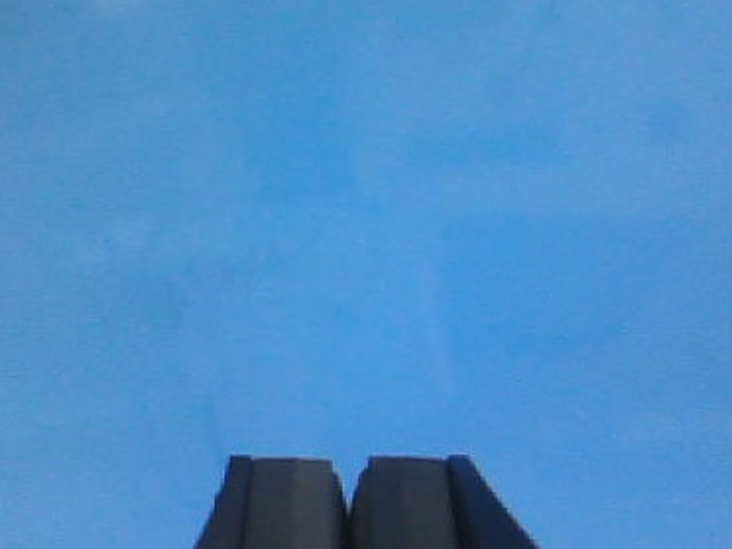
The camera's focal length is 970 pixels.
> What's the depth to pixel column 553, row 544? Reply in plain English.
The camera sees pixel column 553, row 544 at a depth of 0.298 meters.
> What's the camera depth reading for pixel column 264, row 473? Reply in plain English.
The photo places pixel column 264, row 473 at a depth of 0.102 meters.
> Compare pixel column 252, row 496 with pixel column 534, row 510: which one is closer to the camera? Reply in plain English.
From the camera's viewpoint, the closer of pixel column 252, row 496 and pixel column 534, row 510 is pixel column 252, row 496.
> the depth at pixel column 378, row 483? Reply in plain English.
The camera is separated from pixel column 378, row 483 by 0.100 meters.
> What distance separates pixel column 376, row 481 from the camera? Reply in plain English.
From the lens, pixel column 376, row 481 is about 0.101 meters away.
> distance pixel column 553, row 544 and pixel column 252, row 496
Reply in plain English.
In the real scene, pixel column 553, row 544 and pixel column 252, row 496 are separated by 0.220 meters, point to point.
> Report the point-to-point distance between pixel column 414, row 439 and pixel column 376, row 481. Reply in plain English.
The straight-line distance between pixel column 414, row 439 and pixel column 376, row 481 is 0.190 meters.
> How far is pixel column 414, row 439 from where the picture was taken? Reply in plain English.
Relative to the camera, pixel column 414, row 439 sits at a depth of 0.288 meters.
